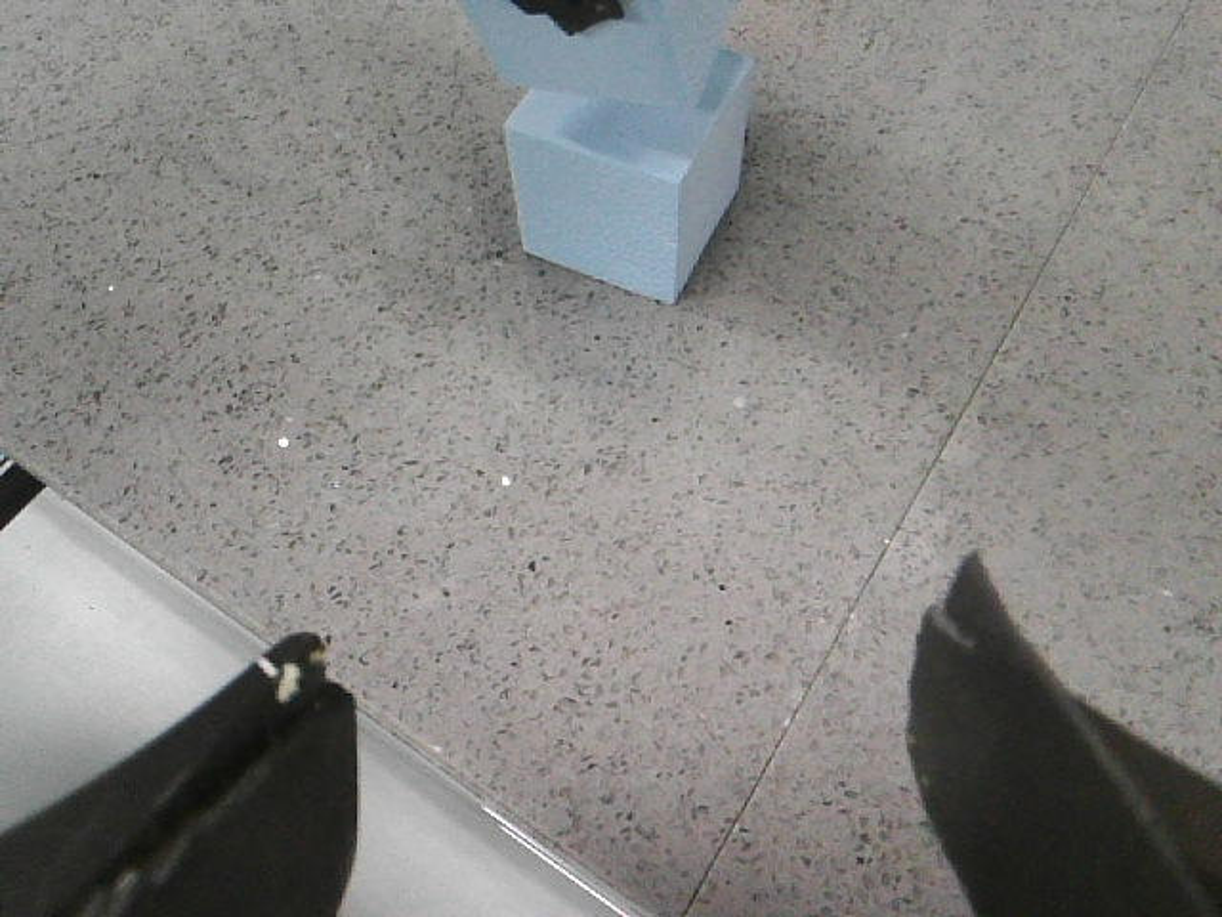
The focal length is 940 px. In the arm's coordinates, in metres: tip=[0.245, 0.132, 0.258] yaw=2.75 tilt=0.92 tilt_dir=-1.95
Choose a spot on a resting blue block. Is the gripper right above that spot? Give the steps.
Resting blue block: at (625, 186)
Going straight down, the gripper lands at: (643, 870)
Gap right in the picture: about 0.001 m
Gap up in the picture: about 0.182 m
Picture right, in the arm's axes = (cos(yaw), sin(yaw)) = (cos(2.75), sin(2.75)) = (-0.924, 0.382)
Picture up, in the arm's axes = (-sin(yaw), cos(yaw)) = (-0.382, -0.924)
Move = gap right * picture right + gap up * picture up = 0.001 * (-0.924, 0.382) + 0.182 * (-0.382, -0.924) = (-0.070, -0.168) m
New position = tip + move = (0.245, 0.132) + (-0.070, -0.168) = (0.175, -0.036) m
Length of the move = sqrt((-0.070)^2 + (-0.168)^2) = 0.182 m
Lined up (within 0.02 m)? 0.182 >= 0.02, so no
